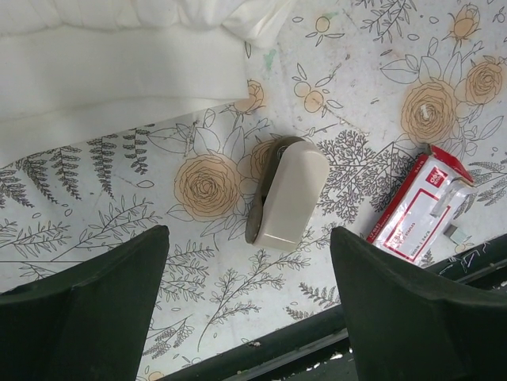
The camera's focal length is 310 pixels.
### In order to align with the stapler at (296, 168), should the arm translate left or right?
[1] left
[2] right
2

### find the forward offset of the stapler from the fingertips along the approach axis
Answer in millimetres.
23 mm

